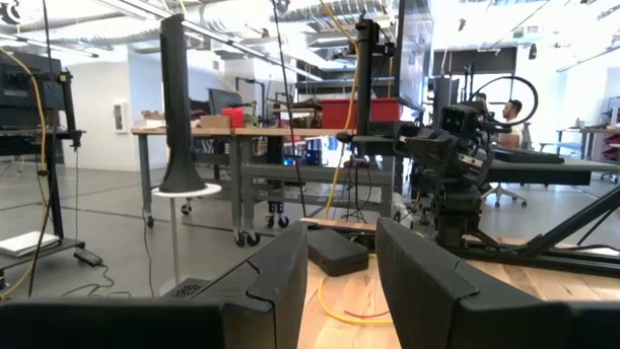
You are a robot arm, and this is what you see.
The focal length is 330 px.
Prompt: Need to know if pixel column 267, row 185 is further from the camera than pixel column 231, row 31. Answer yes or no.
Response: No.

Prompt: Pixel column 372, row 76 — depth in centimeters?
Response: 118

Prompt: Can you see whether pixel column 91, row 200 or pixel column 320, row 24 is farther from the camera?
Response: pixel column 320, row 24

Prompt: Tell me the distance from the camera to pixel column 132, row 185. Use centimeters.
Response: 503

Prompt: If I'm looking through this camera, how far away is pixel column 558, row 33 in centimeters?
Response: 518

